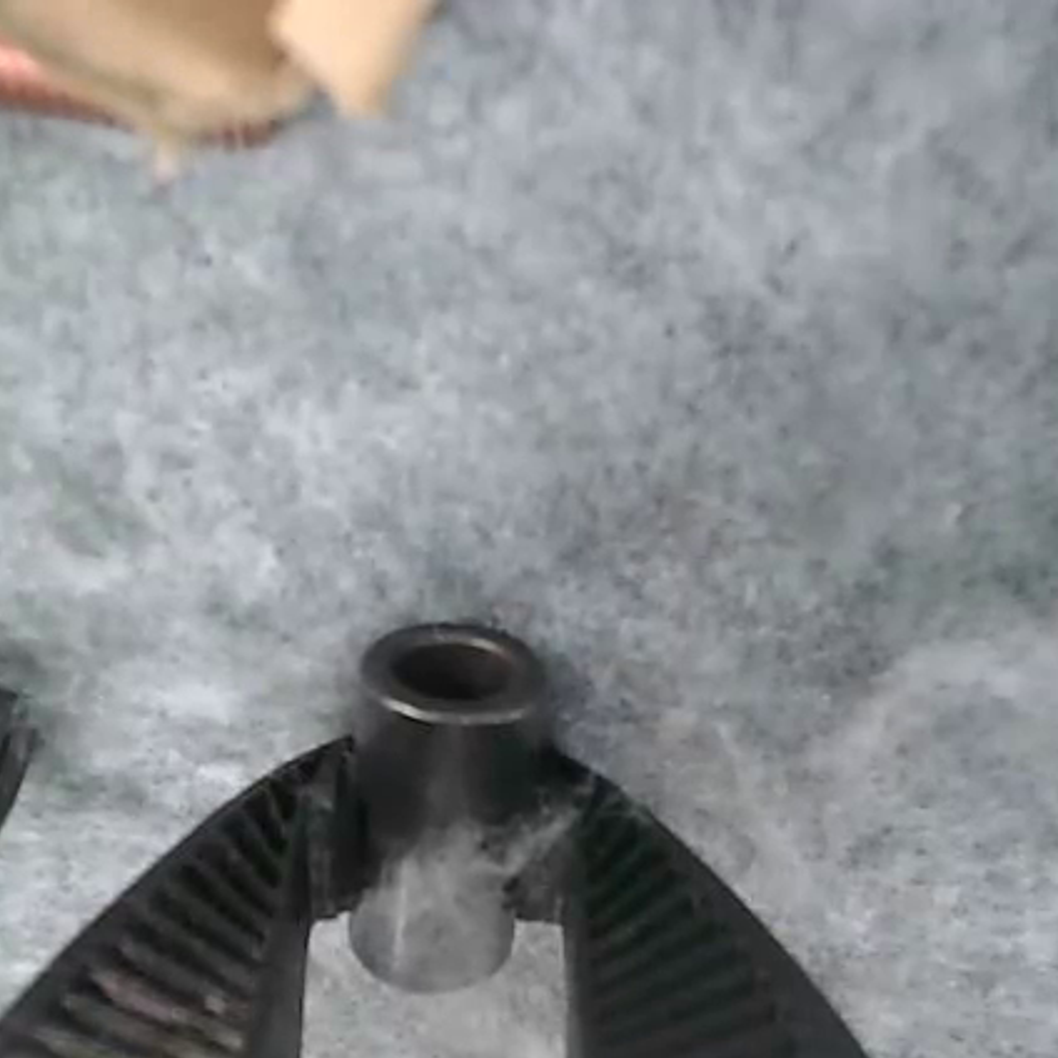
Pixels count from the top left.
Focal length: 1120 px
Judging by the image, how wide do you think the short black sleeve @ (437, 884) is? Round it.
approx. 2 cm
